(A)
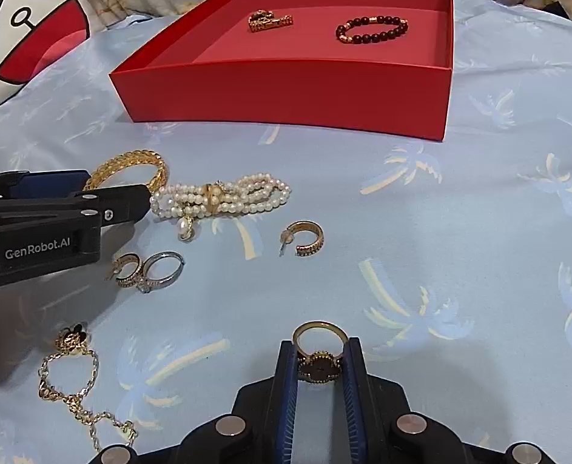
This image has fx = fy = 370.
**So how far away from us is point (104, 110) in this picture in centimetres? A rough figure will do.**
32 cm

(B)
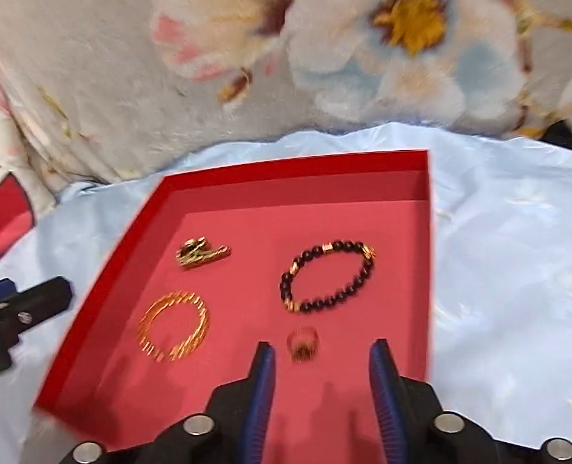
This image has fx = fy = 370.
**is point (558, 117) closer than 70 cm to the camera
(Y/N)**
Y

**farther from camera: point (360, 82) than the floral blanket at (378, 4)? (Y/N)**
Y

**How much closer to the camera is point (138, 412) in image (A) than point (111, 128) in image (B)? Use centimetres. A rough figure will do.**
35 cm

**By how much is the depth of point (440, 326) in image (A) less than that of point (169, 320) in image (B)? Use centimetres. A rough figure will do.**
15 cm

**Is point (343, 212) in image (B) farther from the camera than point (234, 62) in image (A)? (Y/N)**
Y

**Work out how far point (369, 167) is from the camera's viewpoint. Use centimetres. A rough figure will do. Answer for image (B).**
28 cm

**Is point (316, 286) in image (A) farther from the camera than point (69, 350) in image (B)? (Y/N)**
N

